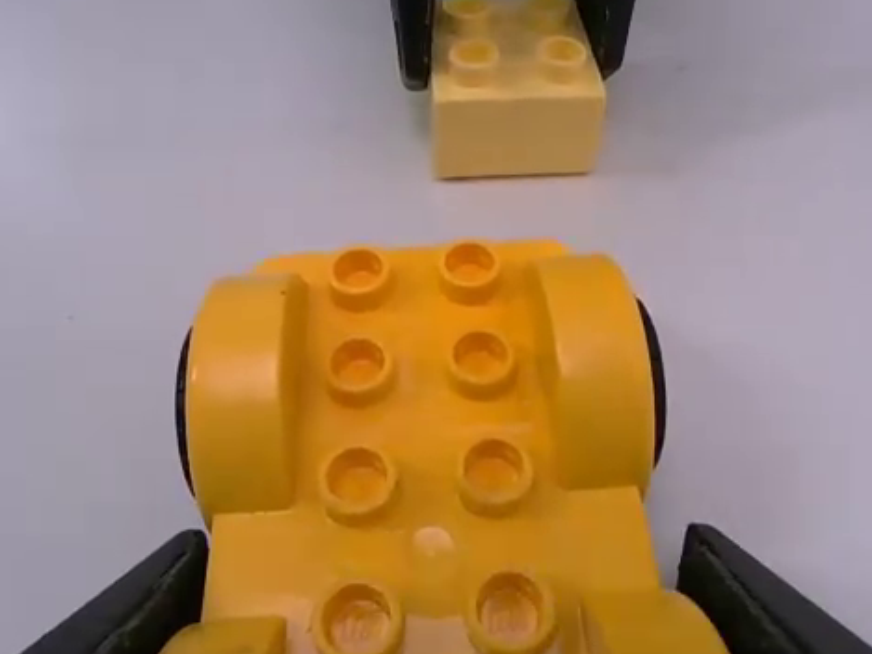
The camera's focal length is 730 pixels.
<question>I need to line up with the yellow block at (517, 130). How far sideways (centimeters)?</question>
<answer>right: 1.3</answer>
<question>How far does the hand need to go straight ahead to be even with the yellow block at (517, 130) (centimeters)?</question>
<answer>7.0</answer>
